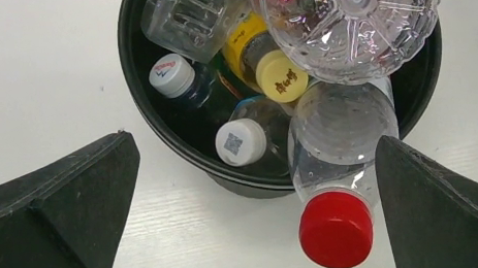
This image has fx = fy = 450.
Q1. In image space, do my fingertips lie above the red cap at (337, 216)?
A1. Yes.

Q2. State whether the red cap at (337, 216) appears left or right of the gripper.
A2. Right.

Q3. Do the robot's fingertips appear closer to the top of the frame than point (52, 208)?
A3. Yes.

